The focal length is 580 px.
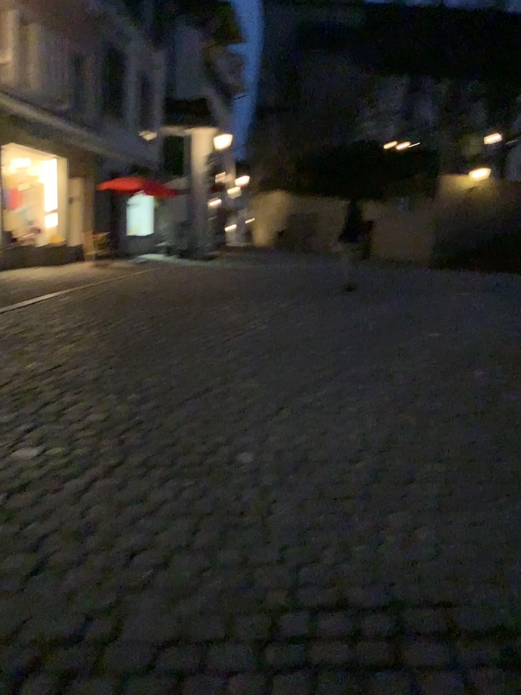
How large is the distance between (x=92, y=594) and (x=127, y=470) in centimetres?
97

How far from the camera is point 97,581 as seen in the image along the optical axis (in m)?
2.04

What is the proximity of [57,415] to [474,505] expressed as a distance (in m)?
2.55

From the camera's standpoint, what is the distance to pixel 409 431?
3348 mm

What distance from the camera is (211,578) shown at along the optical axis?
6.71 feet

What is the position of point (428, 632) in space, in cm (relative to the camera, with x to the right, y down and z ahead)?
(52, 90, 177)

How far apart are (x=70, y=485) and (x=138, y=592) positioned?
3.04 ft

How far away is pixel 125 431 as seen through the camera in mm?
3408

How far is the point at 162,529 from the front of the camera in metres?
2.36

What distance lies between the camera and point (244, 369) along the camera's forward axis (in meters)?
4.71

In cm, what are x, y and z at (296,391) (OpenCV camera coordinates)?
(26, 36, 412)

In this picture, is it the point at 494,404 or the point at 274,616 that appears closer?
the point at 274,616

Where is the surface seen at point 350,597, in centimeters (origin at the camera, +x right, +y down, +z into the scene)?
(30, 86, 193)

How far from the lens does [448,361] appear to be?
4.92 metres

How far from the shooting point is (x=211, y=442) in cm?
323

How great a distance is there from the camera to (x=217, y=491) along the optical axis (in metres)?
2.67

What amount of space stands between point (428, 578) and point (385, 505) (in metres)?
0.52

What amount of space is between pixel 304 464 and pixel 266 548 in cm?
77

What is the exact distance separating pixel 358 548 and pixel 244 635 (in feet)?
2.02
